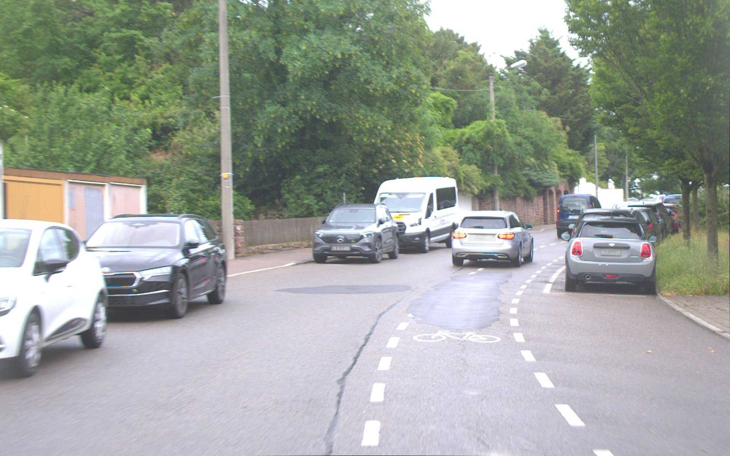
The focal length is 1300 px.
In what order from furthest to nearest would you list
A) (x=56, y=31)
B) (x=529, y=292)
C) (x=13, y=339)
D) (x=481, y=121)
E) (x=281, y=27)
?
(x=481, y=121), (x=56, y=31), (x=281, y=27), (x=529, y=292), (x=13, y=339)

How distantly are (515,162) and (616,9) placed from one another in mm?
45111

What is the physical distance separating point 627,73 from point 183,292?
12610mm

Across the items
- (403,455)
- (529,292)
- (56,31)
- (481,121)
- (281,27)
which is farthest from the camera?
(481,121)

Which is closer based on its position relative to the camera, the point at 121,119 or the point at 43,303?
the point at 43,303

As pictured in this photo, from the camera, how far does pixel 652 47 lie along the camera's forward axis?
89.9 feet

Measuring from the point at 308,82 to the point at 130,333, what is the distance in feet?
94.2

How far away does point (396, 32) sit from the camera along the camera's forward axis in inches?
1864

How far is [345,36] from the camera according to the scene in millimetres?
49013

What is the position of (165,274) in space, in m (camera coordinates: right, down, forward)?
(-2.76, 0.71, 18.24)

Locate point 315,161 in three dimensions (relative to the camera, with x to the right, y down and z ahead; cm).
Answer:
(-176, -230, 4885)

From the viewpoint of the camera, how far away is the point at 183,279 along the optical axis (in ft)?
60.2

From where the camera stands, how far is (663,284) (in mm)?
26894

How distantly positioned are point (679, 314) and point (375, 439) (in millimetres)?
13007

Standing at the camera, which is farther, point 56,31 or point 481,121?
point 481,121

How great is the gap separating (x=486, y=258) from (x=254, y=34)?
17759mm

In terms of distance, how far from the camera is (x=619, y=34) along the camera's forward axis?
83.4 feet

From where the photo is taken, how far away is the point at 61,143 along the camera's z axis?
42.6 meters

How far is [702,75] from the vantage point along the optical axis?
2423 centimetres

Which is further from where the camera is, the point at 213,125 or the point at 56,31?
the point at 56,31

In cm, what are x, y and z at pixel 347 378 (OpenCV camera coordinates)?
(-14, 149, 1255)

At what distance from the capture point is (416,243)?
42270mm

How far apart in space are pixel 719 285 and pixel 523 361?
10767 millimetres
